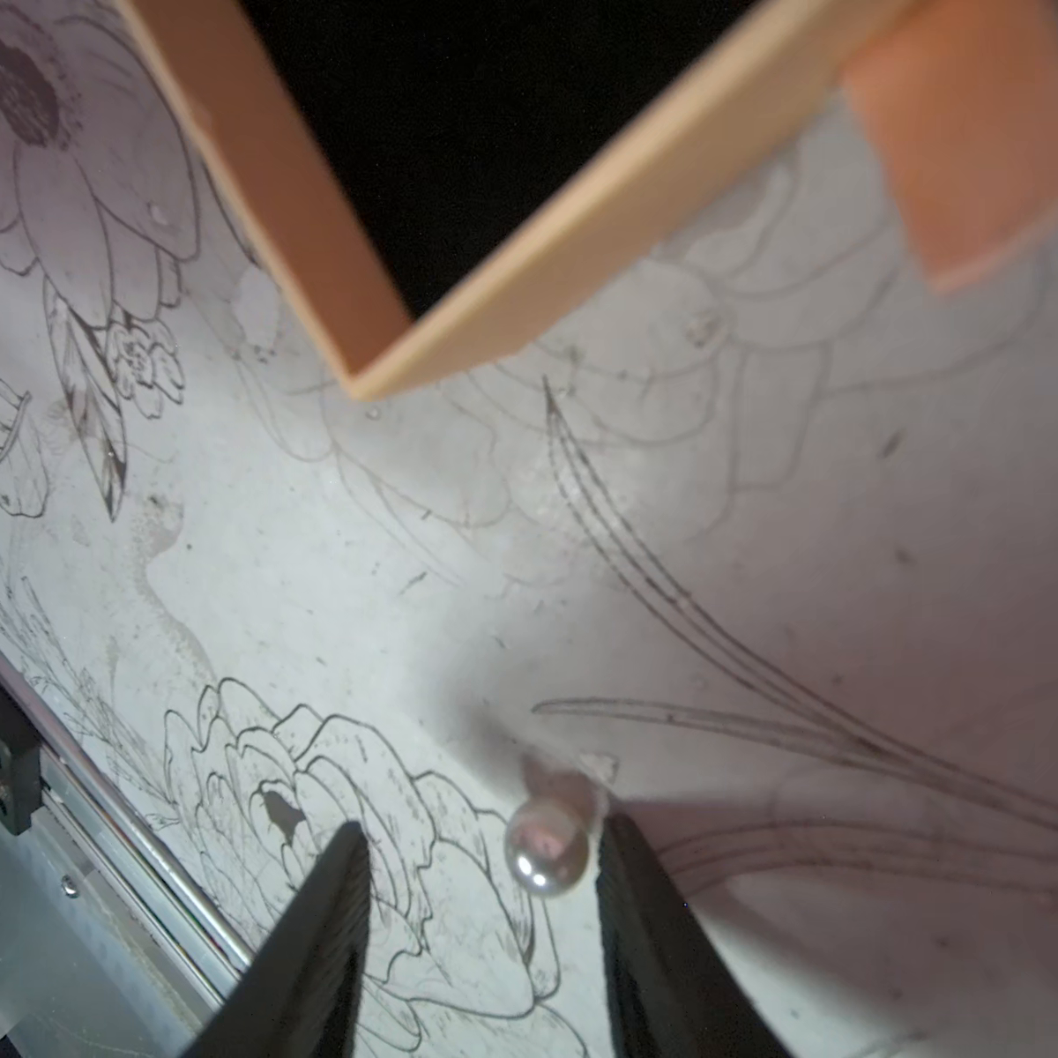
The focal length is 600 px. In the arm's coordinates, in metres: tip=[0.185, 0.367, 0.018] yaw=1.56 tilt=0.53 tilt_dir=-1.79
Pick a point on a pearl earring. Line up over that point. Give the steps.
Pearl earring: pixel (549, 848)
Where the gripper would land: (509, 823)
Gap right in the picture ≈ 0.008 m
Gap up in the picture ≈ 0.000 m
Picture right, in the arm's axes = (cos(yaw), sin(yaw)) = (cos(1.56), sin(1.56)) = (0.011, 1.000)
Picture up, in the arm's axes = (-sin(yaw), cos(yaw)) = (-1.000, 0.011)
Move = gap right * picture right + gap up * picture up = 0.008 * (0.011, 1.000) + 0.000 * (-1.000, 0.011) = (0.000, 0.008) m
Target = tip + move = (0.185, 0.367) + (0.000, 0.008) = (0.185, 0.375) m
Length of the move = sqrt(0.000^2 + 0.008^2) = 0.008 m
Lined up already (within 0.02 m)? 0.008 < 0.02, so yes
